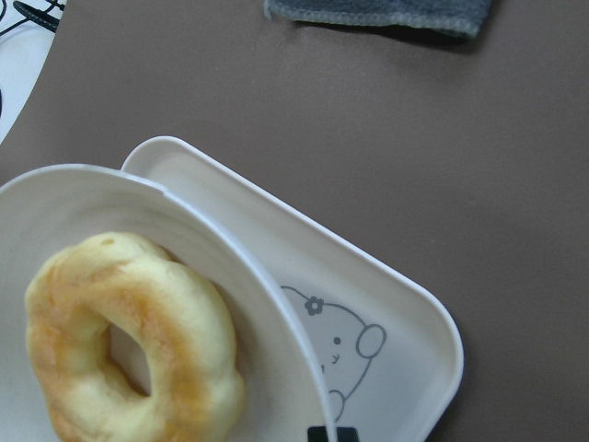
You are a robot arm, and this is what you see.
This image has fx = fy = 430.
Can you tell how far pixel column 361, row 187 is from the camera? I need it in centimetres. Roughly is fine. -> about 22 centimetres
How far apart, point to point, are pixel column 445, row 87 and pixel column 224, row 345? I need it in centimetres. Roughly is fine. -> about 15 centimetres
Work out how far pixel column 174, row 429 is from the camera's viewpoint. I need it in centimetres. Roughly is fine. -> about 16 centimetres
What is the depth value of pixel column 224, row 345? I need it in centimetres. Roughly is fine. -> about 16 centimetres
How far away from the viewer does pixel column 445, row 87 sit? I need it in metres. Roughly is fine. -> about 0.20 metres
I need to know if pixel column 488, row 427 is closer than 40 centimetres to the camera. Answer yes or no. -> yes
